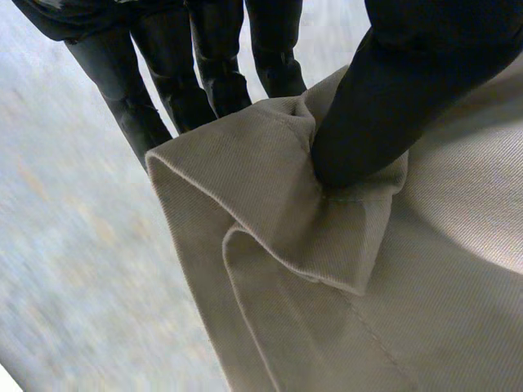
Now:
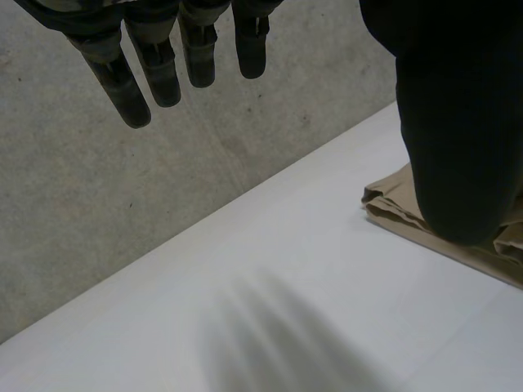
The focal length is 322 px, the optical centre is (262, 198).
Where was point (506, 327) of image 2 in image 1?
out of view
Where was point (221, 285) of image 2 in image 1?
out of view
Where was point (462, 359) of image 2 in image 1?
out of view
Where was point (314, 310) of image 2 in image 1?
out of view
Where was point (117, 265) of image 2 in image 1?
out of view
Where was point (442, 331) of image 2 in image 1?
out of view
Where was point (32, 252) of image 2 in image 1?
out of view
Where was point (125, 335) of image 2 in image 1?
out of view
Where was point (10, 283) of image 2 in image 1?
out of view
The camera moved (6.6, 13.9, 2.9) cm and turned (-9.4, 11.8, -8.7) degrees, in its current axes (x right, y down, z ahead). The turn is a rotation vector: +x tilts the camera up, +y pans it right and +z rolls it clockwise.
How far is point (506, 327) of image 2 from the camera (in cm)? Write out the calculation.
Match in image 1: out of view, so can't triangulate
Estimated depth ≈ 24.3 cm
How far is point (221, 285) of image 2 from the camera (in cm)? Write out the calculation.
Match in image 1: out of view, so can't triangulate
Estimated depth ≈ 44.6 cm
